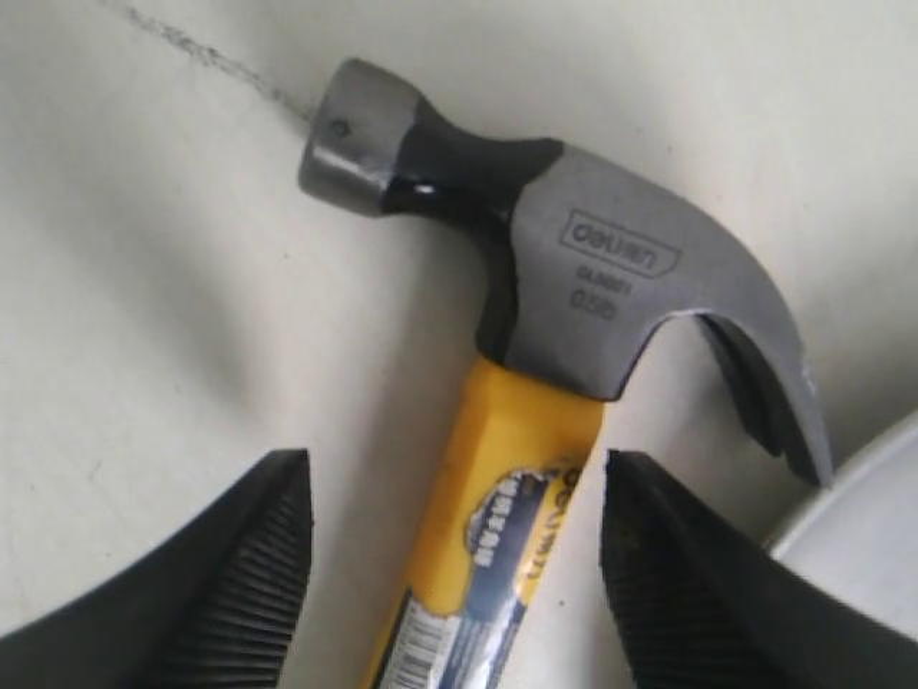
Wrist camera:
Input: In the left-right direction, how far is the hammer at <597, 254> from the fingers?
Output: Should be 2 centimetres right.
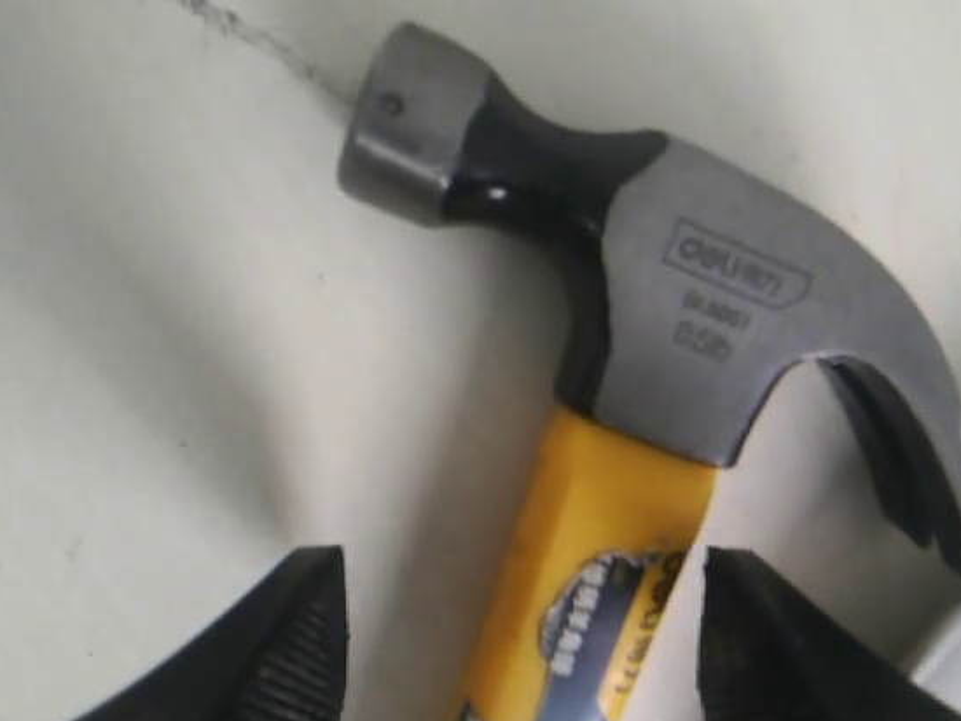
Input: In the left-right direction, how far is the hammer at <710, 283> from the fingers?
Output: Should be 2 centimetres right.
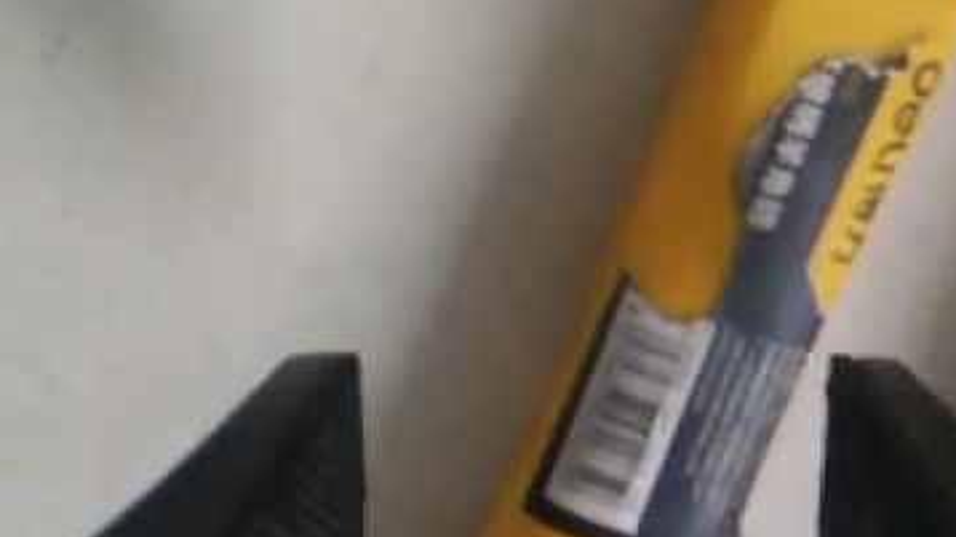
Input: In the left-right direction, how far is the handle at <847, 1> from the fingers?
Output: Should be 2 centimetres right.
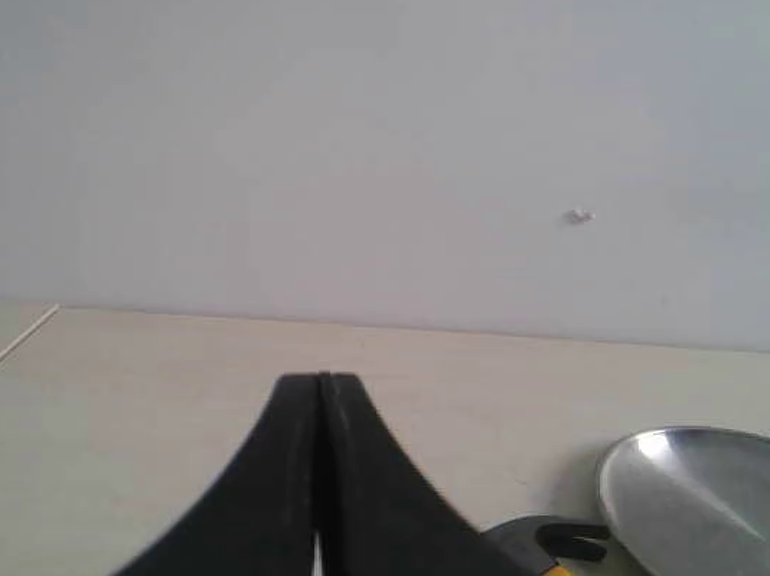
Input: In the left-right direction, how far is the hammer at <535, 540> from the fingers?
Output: Should be 12 centimetres right.
